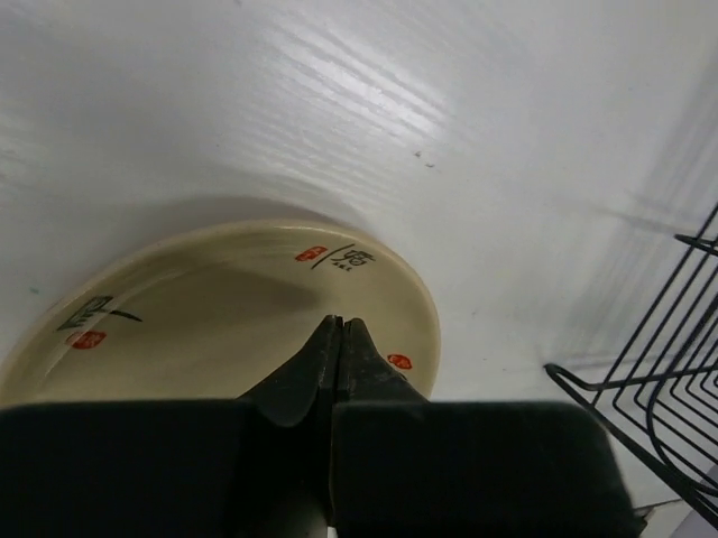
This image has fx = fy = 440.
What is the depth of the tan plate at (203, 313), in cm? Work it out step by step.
Real size ≈ 12.3 cm
Opposite edges: (46, 315), (433, 306)
Size in the image = √((433 − 46)² + (315 − 306)²) = 387 px
Depth = focal length × real size ÷ size in the image = 440 × 12.3 ÷ 387 = 14.0 cm
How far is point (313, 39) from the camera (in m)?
0.119
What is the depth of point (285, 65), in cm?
11.8
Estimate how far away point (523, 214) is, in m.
0.190
